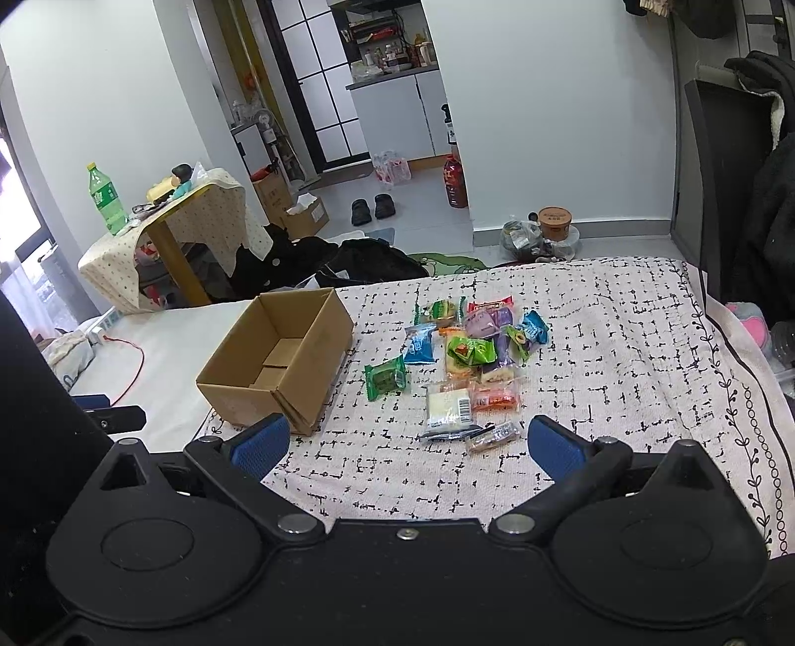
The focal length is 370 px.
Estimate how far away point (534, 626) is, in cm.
3.4
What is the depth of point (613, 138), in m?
1.159
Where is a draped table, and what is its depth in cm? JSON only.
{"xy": [164, 239], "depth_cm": 98.4}
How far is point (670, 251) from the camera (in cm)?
125.2
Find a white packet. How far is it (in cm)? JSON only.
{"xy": [448, 408], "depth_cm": 41.5}
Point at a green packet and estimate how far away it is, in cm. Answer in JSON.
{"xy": [385, 379], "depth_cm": 48.1}
